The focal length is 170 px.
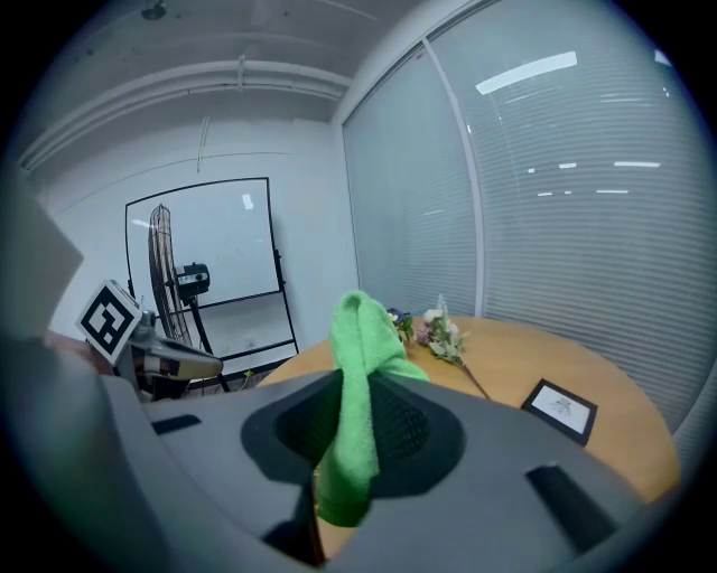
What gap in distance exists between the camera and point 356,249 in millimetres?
1532

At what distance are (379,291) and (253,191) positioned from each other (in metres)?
1.255

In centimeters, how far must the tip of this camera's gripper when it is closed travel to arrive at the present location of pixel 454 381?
36.0

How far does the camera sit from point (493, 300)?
0.618m

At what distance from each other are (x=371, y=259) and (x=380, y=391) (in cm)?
131.5

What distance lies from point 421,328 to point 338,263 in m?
1.320

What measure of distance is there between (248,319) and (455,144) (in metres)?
1.902

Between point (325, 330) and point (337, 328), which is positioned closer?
point (337, 328)

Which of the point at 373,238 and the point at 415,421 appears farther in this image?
the point at 373,238

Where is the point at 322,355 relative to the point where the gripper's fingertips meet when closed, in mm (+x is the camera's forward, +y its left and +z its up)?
(399, 115, -159)

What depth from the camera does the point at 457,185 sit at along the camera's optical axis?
2.132 feet

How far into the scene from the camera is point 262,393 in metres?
0.064

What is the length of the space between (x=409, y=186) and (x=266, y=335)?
166.3 cm

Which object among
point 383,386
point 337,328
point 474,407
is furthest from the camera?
point 337,328

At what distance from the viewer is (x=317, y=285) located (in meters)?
1.617

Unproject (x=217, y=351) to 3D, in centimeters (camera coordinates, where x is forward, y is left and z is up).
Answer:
(123.7, 132.4, -59.2)

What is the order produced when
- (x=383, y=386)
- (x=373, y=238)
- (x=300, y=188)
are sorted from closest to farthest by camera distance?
1. (x=383, y=386)
2. (x=373, y=238)
3. (x=300, y=188)

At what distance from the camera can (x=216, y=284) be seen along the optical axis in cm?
102.1

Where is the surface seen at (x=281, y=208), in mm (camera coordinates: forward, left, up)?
(1393, 729, 734)

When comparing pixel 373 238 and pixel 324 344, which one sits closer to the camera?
pixel 324 344

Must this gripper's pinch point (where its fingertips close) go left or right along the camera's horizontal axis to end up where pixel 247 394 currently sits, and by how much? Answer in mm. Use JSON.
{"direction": "left", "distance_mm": 44}

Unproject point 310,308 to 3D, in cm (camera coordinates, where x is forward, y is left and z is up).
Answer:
(161.4, 49.0, -19.8)

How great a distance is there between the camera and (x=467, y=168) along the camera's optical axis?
0.584 meters

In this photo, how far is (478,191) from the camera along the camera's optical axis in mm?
572

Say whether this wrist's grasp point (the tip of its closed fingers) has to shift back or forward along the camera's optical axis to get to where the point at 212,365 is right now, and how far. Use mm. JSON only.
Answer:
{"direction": "forward", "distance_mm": 66}

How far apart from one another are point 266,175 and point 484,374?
2003 mm

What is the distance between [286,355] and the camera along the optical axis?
1.613 meters
